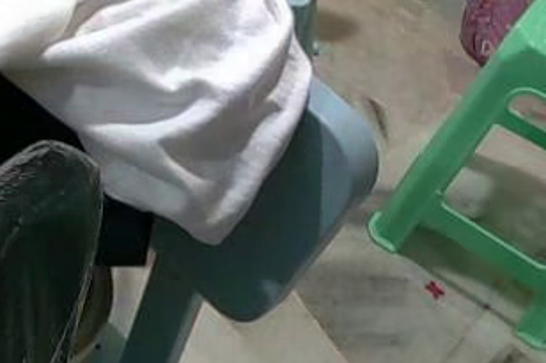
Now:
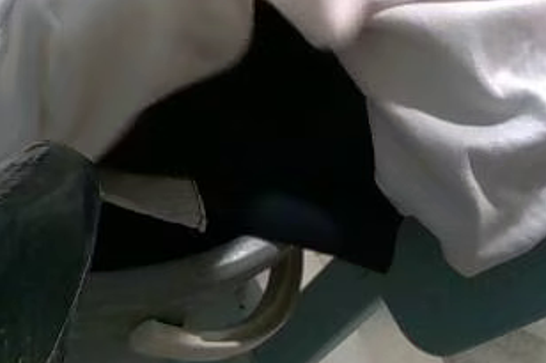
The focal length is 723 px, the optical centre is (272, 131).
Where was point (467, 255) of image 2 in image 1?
[201, 227]
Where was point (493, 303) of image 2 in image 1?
[265, 258]
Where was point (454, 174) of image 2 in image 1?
[158, 164]
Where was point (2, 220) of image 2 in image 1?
on the gripper
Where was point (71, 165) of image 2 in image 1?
on the gripper
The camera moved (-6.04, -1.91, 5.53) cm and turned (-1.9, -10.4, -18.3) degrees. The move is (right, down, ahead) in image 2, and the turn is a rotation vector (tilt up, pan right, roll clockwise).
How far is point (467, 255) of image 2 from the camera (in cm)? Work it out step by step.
Match in image 1: (201, 227)
Lens distortion: small
With the camera's turn undone = (201, 227) rotated by (1.9, 10.4, 18.3) degrees = (308, 196)
Shift in x = 308 − 467 = -159 px
Pixels from centre = 308 − 272 = 36 px
Depth = (focal length × move right − pixels from centre × move ahead) ÷ shift = (723 × (-6.04) − 36 × 5.53) ÷ (-159) = (-4366.92 − 199.08) ÷ (-159) = -4566 ÷ (-159) = 28.7 cm
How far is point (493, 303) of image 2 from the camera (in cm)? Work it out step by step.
Match in image 1: (265, 258)
Lens distortion: small
With the camera's turn undone = (265, 258) rotated by (1.9, 10.4, 18.3) degrees = (359, 247)
Shift in x = 359 − 493 = -134 px
Pixels from centre = 359 − 272 = 87 px
Depth = (focal length × move right − pixels from centre × move ahead) ÷ shift = (723 × (-6.04) − 87 × 5.53) ÷ (-134) = (-4366.92 − 481.11) ÷ (-134) = -4848.03 ÷ (-134) = 36.2 cm
